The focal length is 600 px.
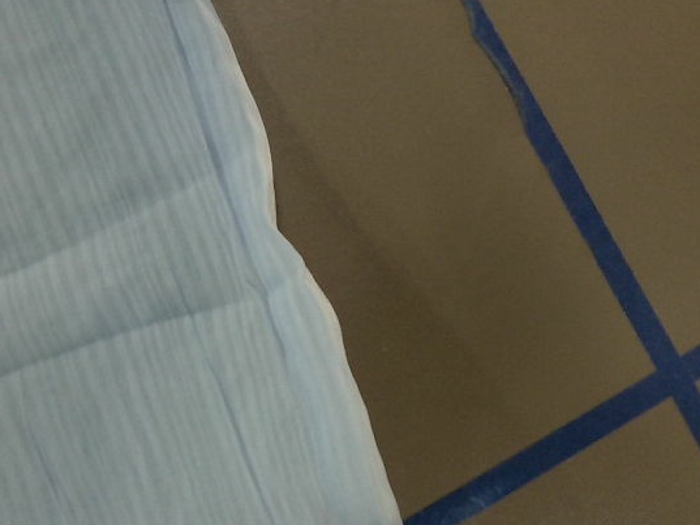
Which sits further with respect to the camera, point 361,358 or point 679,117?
point 679,117

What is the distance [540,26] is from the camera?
0.741ft

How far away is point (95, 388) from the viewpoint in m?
0.190

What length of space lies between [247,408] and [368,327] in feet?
0.156

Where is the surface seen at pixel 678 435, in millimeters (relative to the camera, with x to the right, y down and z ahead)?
(113, 60, 210)

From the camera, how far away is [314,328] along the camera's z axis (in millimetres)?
190

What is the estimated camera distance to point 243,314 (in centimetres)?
19.5

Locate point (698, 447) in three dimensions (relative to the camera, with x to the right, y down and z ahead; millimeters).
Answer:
(120, 64, 210)

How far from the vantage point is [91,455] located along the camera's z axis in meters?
0.187

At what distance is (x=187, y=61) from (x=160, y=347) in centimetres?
9.8

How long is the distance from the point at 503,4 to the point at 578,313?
117 mm

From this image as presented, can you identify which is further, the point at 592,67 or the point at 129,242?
the point at 592,67

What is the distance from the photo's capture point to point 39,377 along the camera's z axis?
0.189 m

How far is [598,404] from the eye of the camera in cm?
20.8

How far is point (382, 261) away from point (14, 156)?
0.421 feet

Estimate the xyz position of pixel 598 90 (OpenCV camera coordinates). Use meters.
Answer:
(0.092, -0.064, 0.224)

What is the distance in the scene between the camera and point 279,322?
0.193 m

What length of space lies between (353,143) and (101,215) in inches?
3.50

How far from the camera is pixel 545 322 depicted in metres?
0.210

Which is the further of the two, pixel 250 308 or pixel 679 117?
pixel 679 117
